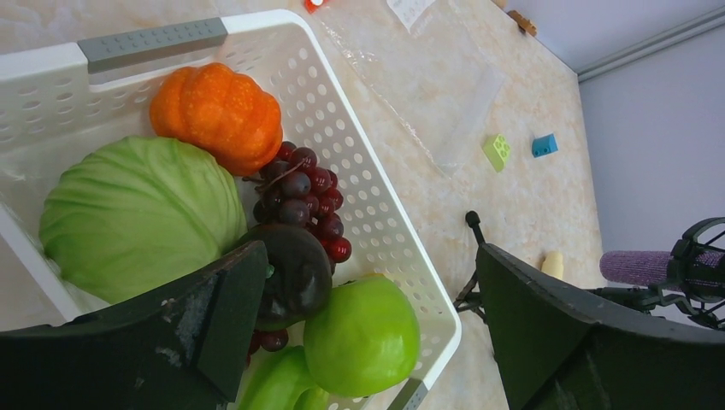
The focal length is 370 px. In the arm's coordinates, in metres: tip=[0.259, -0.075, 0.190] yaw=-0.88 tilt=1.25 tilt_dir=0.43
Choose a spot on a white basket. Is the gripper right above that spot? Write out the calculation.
White basket: pixel (71, 110)
Where the gripper would land: (293, 268)
Gap right in the picture ≈ -0.110 m
Gap up in the picture ≈ 0.087 m
Picture right, in the arm's axes = (cos(yaw), sin(yaw)) = (cos(-0.88), sin(-0.88)) = (0.637, -0.771)
Picture up, in the arm's axes = (-sin(yaw), cos(yaw)) = (0.771, 0.637)
Move = gap right × picture right + gap up × picture up = -0.110 × (0.637, -0.771) + 0.087 × (0.771, 0.637) = (-0.003, 0.140) m
Goal = tip + move = (0.259, -0.075) + (-0.003, 0.140) = (0.256, 0.065) m
Distance to move = √((-0.003)² + 0.140²) = 0.140 m
Lined up (within 0.02 m)? 0.140 ≥ 0.02, so no
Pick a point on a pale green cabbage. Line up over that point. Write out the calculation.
Pale green cabbage: pixel (142, 219)
Where the gripper would land: (293, 268)
Gap right in the picture ≈ -0.070 m
Gap up in the picture ≈ 0.020 m
Picture right, in the arm's axes = (cos(yaw), sin(yaw)) = (cos(-0.88), sin(-0.88)) = (0.637, -0.771)
Picture up, in the arm's axes = (-sin(yaw), cos(yaw)) = (0.771, 0.637)
Move = gap right × picture right + gap up × picture up = -0.070 × (0.637, -0.771) + 0.020 × (0.771, 0.637) = (-0.029, 0.067) m
Goal = tip + move = (0.259, -0.075) + (-0.029, 0.067) = (0.230, -0.008) m
Distance to move = √((-0.029)² + 0.067²) = 0.073 m
Lined up already (within 0.02 m)? 0.073 ≥ 0.02, so no
